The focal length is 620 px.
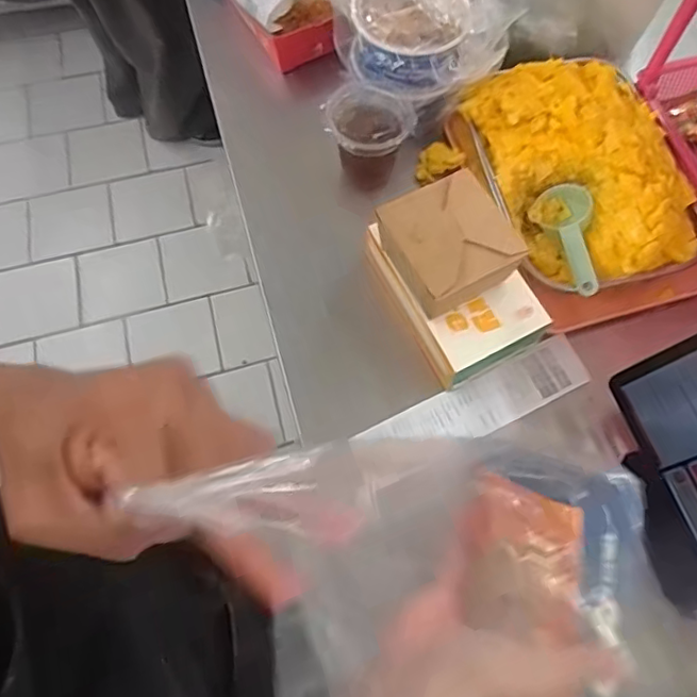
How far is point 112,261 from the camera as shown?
1500 millimetres

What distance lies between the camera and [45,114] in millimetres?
1580

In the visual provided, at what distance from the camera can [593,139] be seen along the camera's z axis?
600 millimetres

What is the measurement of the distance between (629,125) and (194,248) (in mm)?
1120

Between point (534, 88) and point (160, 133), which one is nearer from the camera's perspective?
point (534, 88)

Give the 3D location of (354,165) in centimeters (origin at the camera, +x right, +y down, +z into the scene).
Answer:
(0.7, -19.7, 63.7)

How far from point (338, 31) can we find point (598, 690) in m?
0.651

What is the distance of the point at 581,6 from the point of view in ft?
2.455

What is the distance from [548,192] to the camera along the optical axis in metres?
0.638

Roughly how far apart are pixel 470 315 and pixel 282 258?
0.596 metres

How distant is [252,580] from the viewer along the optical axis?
277mm

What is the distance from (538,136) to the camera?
0.609 metres

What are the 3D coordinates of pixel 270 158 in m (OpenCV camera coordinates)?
(-0.127, -0.318, 0.998)

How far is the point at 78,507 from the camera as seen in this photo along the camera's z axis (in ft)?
0.850

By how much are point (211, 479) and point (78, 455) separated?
1.98 inches

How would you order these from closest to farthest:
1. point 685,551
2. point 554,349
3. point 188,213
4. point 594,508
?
1. point 594,508
2. point 685,551
3. point 554,349
4. point 188,213

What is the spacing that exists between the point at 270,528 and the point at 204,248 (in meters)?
1.290

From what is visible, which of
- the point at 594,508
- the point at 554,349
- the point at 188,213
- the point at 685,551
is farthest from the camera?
the point at 188,213

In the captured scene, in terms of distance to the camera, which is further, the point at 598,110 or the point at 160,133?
the point at 160,133

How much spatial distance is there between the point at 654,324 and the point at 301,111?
587mm

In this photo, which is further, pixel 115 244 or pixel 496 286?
pixel 115 244

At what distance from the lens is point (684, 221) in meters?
0.593

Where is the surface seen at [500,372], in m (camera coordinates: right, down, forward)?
(0.151, 0.021, 0.609)
